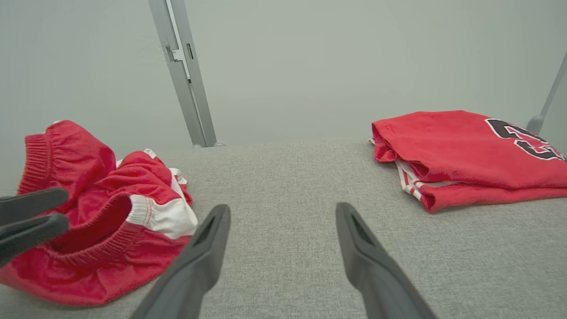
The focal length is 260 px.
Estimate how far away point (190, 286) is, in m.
0.072
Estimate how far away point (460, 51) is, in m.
0.635
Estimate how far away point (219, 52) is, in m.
0.648
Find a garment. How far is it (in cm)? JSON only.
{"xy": [127, 211], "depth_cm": 20.1}
